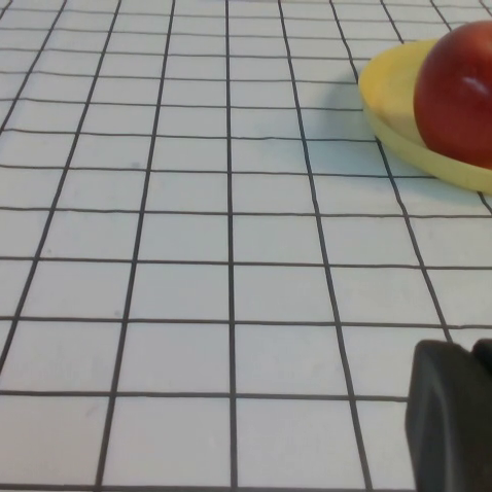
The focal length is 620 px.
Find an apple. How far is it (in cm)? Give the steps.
Position in the image: (486, 90)
Edges: (485, 21), (485, 166)
Size in the image = 166 − 21 = 145 px
Physical size ≈ 8.2 cm
Depth = focal length × physical size ÷ size in the image = 620 × 8.2 ÷ 145 = 35.1 cm
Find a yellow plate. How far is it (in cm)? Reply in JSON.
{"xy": [387, 77], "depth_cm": 44.9}
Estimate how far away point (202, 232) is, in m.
0.33
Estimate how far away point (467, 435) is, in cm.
7.7
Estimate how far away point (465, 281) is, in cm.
31.0
